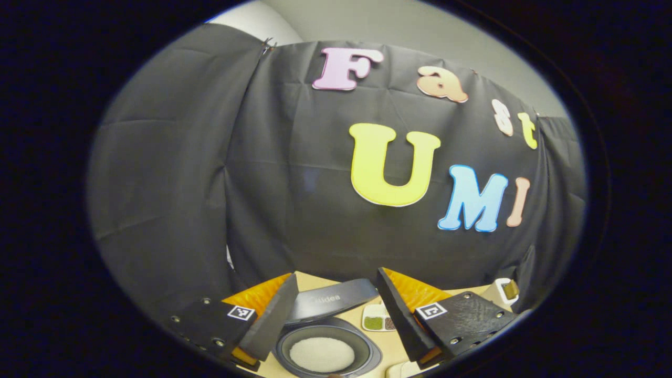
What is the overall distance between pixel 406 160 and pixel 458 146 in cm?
24.2

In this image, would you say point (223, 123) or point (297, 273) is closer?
point (223, 123)

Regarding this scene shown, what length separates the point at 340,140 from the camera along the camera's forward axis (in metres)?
0.597

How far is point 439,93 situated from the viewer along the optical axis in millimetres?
470

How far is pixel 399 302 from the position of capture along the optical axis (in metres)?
0.079

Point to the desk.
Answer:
(390,350)

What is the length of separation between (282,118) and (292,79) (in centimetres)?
22.9

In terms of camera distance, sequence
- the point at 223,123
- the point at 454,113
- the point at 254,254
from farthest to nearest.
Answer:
the point at 254,254 > the point at 223,123 > the point at 454,113

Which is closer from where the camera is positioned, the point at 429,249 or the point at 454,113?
the point at 454,113

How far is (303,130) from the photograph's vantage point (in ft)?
2.010

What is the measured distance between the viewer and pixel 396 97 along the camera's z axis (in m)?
0.519

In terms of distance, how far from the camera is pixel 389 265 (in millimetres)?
662

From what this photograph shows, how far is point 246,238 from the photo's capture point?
70.9cm

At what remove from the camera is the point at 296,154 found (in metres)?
0.637

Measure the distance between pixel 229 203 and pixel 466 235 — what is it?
1110 mm

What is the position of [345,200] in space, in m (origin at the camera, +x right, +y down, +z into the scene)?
(0.031, 0.027, 0.639)

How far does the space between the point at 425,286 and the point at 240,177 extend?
0.791 m

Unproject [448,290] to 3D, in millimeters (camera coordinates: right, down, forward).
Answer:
(619, 608, 622)
